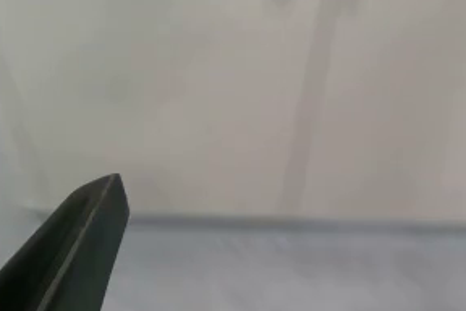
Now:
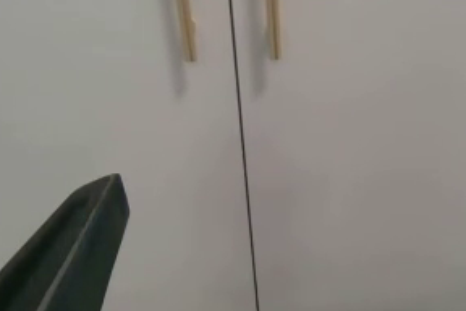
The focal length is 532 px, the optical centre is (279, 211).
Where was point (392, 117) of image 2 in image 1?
[452, 44]
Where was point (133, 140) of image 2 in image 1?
[227, 39]
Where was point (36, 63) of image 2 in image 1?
out of view
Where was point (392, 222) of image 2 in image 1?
[424, 128]
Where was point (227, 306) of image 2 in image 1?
[269, 184]
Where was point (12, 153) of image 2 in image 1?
[111, 38]
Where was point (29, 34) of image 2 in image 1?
out of view
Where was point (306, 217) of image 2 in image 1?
[357, 118]
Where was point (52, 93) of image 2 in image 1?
out of view
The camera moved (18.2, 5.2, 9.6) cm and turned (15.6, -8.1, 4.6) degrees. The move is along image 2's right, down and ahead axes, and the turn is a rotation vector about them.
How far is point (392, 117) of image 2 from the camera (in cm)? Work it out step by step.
Same point in image 1: (452, 44)
Lens distortion: small
Without the rotation = (452, 44) rotated by (-15.6, 8.1, -4.6) degrees = (520, 173)
Disparity in x = 520 − 392 = 128 px
Pixels from centre = 520 − 279 = 241 px
Depth = (focal length × move right − pixels from centre × move ahead) ÷ disparity = (532 × 18.2 − 241 × 9.6) ÷ 128 = (9682.4 − 2313.6) ÷ 128 = 7368.8 ÷ 128 = 57.6 cm
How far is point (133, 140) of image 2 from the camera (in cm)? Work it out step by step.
Same point in image 1: (227, 39)
Lens distortion: small
Without the rotation = (227, 39) rotated by (-15.6, 8.1, -4.6) degrees = (296, 191)
Disparity in x = 296 − 133 = 163 px
Pixels from centre = 296 − 279 = 17 px
Depth = (focal length × move right − pixels from centre × move ahead) ÷ disparity = (532 × 18.2 − 17 × 9.6) ÷ 163 = (9682.4 − 163.2) ÷ 163 = 9519.2 ÷ 163 = 58.4 cm
